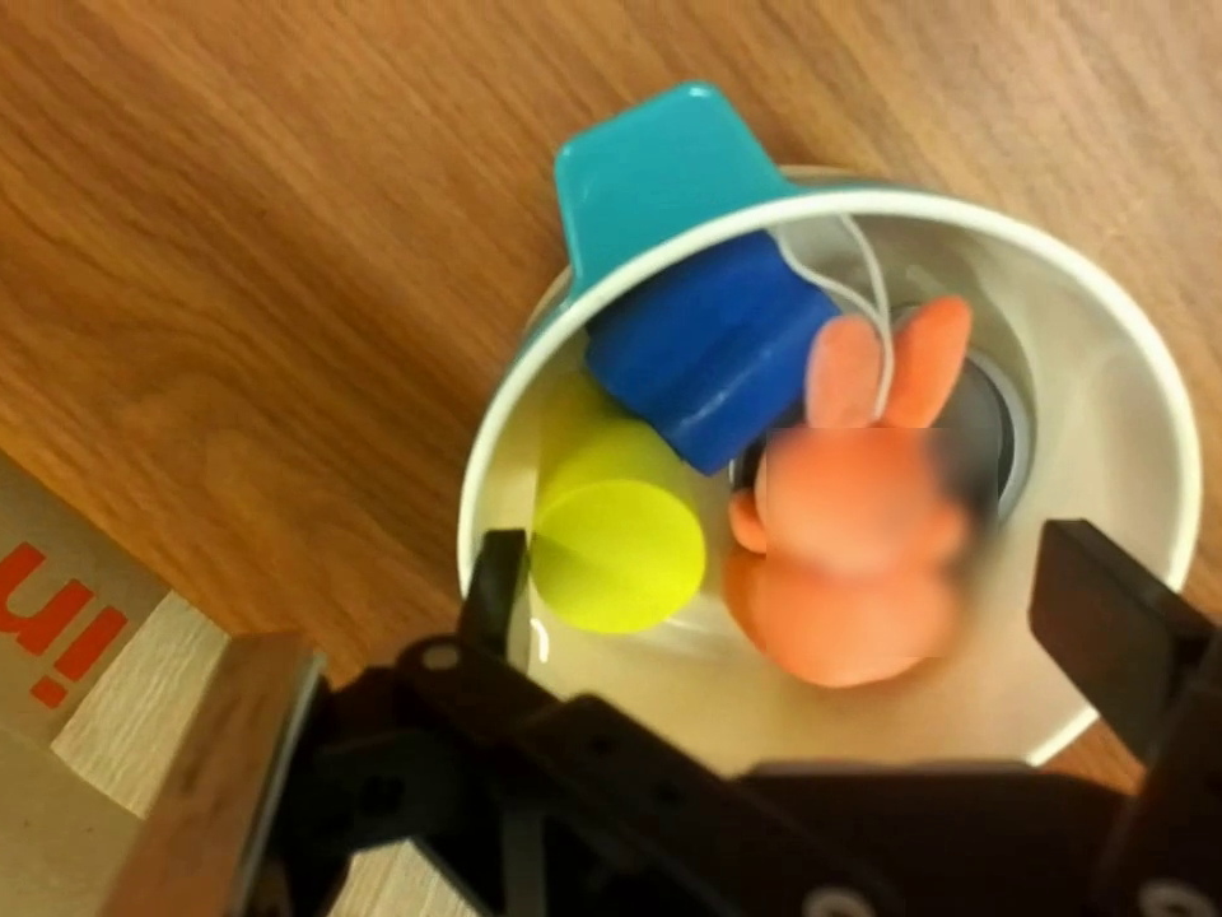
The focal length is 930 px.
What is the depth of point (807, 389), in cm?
17.0
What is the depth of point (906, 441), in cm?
18.0
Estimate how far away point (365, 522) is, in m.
0.226
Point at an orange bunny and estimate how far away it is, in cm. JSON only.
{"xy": [840, 613], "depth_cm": 18.6}
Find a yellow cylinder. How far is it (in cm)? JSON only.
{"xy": [619, 553], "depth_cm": 15.9}
